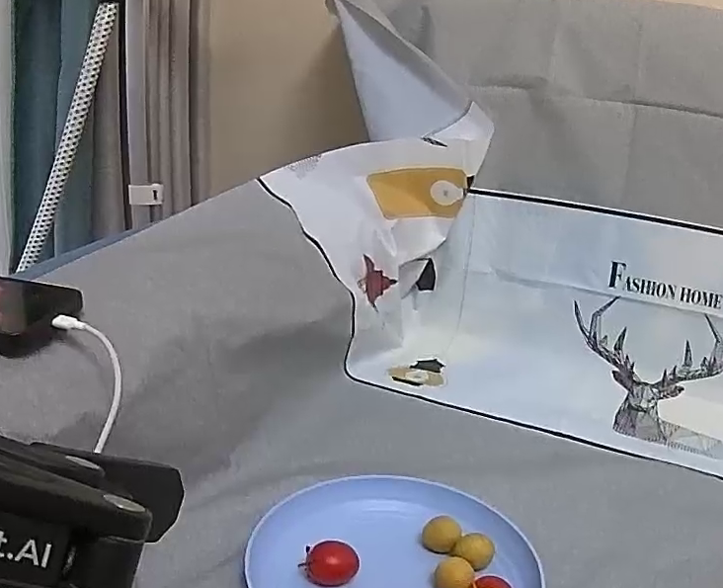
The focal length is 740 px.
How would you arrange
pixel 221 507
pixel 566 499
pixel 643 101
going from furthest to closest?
pixel 643 101
pixel 566 499
pixel 221 507

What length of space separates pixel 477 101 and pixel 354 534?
0.512 meters

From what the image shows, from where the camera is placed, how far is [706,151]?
713mm

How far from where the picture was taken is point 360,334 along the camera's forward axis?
0.752 metres

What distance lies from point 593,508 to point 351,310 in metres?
0.292

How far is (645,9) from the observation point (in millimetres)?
739

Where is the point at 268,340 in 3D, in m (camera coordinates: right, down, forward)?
(-0.076, 0.037, 0.604)

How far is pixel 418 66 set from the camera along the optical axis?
823 mm

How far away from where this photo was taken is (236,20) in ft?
3.785

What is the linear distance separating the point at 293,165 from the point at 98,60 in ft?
1.053

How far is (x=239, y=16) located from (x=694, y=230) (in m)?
0.793

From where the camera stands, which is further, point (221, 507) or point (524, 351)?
point (524, 351)

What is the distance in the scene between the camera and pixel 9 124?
1058 millimetres

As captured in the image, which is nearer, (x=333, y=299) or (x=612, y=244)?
(x=333, y=299)

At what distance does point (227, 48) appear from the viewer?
117.4cm

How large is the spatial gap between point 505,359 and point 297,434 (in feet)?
0.889

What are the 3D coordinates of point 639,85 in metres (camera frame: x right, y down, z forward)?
(0.291, -0.236, 0.740)

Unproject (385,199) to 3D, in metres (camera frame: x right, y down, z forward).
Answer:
(0.025, -0.102, 0.789)

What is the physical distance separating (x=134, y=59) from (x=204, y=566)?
71.1cm

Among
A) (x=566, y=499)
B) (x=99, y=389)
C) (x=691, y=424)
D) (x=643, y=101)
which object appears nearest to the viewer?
(x=99, y=389)

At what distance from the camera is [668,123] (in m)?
0.730

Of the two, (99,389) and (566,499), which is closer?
(99,389)

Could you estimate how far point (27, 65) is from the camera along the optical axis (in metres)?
1.009
